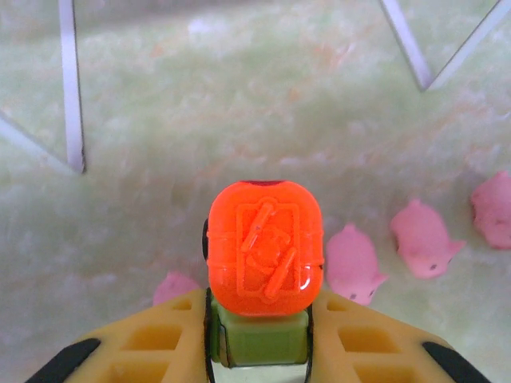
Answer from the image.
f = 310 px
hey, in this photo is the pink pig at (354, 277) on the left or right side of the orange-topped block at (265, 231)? Right.
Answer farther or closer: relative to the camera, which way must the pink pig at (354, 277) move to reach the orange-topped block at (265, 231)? Closer.
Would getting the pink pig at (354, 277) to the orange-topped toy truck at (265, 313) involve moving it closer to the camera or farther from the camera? Closer.
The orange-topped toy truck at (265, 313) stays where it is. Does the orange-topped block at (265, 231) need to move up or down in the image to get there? Down.
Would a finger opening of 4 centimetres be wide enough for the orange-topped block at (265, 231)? Yes.
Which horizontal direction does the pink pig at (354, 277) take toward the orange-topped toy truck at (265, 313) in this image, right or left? Left.
